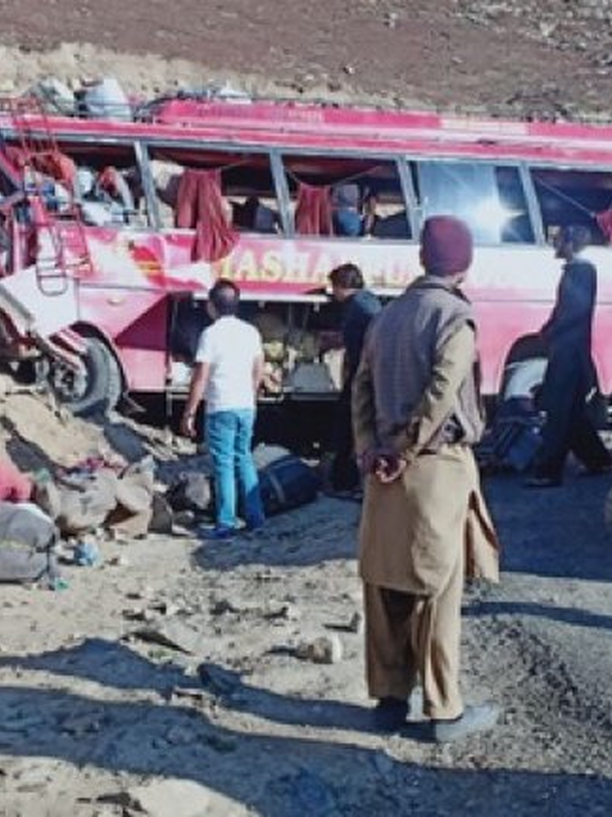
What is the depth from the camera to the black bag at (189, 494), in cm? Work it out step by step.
Edge pixels: (165, 493), (213, 492)
Physical size across the view ≈ 31.7 cm
Size in the image = sqrt((213 - 165)^2 + (493 - 492)^2) = 48 px
Focal length ≈ 1720 px
Distance from the camera = focal length * physical size / size in the image = 1720 * 31.7 / 48 = 1135.9 cm
